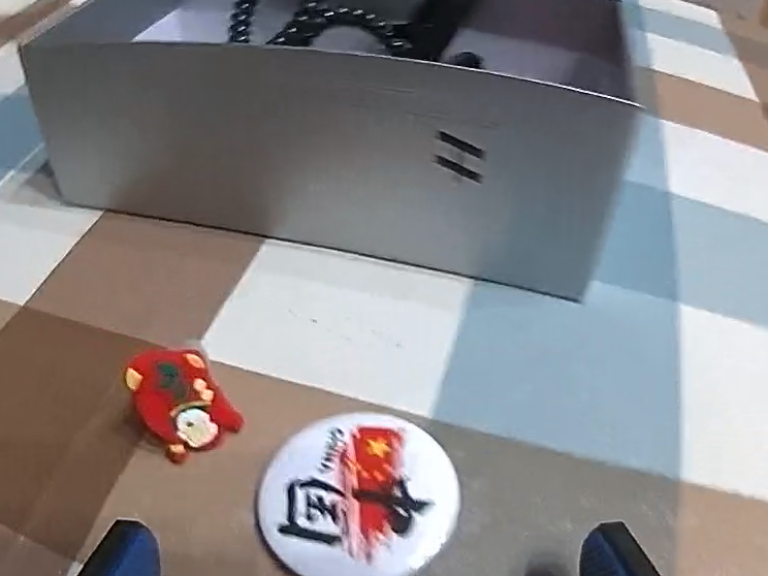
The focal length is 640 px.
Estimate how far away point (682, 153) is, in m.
0.24
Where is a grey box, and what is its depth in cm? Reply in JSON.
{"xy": [487, 173], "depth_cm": 15.4}
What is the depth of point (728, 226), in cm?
20.5
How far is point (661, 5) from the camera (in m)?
0.38
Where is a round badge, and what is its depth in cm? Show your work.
Pixel: (360, 496)
Edge pixels: (257, 501), (458, 501)
Apparent size = 458 - 257 = 201 px
Physical size: about 4.2 cm
Distance = focal length * physical size / apparent size = 640 * 4.2 / 201 = 13.4 cm
